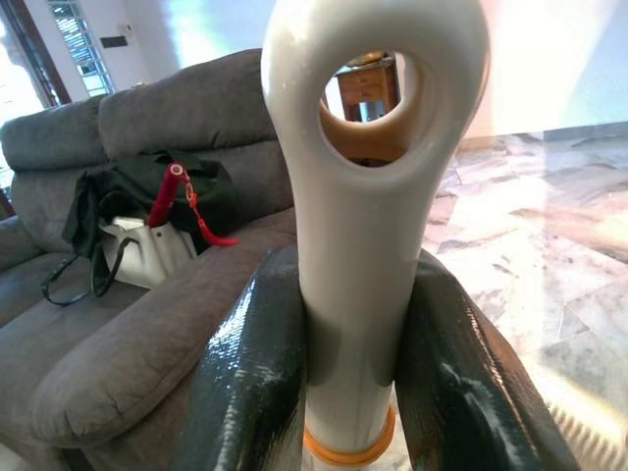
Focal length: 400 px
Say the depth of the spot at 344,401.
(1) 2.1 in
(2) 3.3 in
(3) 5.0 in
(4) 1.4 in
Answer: (2) 3.3 in
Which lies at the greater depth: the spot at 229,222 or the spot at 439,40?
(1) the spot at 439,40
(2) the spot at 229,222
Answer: (2) the spot at 229,222
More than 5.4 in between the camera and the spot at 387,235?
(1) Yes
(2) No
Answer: (2) No
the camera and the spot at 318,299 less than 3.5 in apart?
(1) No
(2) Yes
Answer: (2) Yes
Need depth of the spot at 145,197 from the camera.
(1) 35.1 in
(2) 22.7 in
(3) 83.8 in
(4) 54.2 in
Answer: (1) 35.1 in
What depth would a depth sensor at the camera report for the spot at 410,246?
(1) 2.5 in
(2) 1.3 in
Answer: (1) 2.5 in
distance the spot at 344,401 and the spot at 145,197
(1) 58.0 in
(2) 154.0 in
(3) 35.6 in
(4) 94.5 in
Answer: (3) 35.6 in
